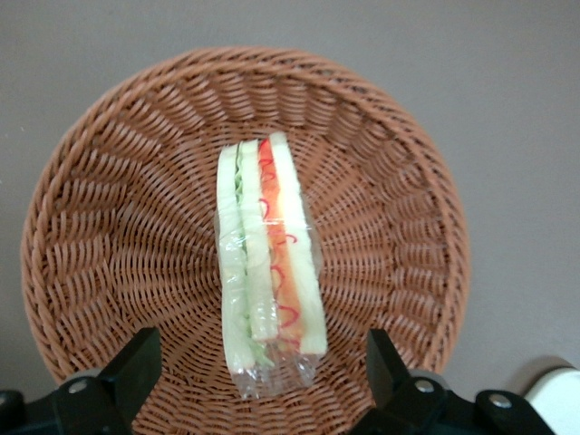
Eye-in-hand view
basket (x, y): 109,227
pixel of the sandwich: 268,263
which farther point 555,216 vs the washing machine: Not in frame.
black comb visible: 0.
